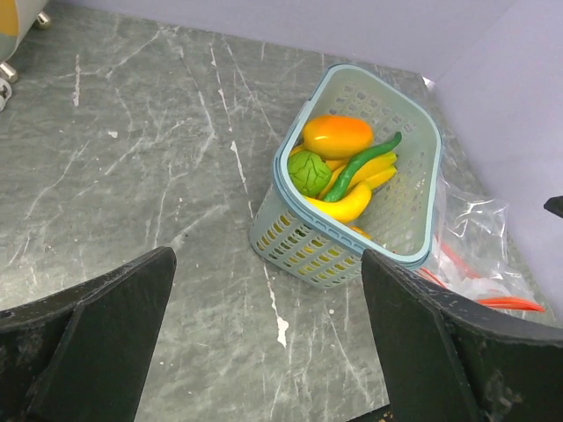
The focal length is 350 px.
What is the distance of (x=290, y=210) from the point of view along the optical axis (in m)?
0.330

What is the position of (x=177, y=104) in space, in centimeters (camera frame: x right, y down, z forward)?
(-16.7, -17.7, 55.5)

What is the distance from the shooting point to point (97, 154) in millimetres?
460

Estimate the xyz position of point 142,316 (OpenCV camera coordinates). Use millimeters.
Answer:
(-48, 36, 118)

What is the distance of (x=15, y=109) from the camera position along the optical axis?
17.47 inches

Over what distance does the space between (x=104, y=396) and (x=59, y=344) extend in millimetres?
27

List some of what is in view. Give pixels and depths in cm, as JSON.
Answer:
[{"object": "basket", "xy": [290, 242], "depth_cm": 40.6}]

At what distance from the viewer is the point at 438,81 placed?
3.130ft

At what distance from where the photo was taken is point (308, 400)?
418 mm

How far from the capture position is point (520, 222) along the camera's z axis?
30.69 inches

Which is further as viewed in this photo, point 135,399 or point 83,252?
point 83,252

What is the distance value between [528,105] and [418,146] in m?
0.439

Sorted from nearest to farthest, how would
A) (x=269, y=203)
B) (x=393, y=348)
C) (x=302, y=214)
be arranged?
(x=393, y=348), (x=302, y=214), (x=269, y=203)

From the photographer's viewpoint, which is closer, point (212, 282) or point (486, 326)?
point (486, 326)

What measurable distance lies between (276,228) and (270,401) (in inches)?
8.00

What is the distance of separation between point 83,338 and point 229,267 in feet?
1.237

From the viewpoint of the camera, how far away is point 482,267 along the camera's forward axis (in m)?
0.664

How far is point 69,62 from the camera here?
51.0 cm
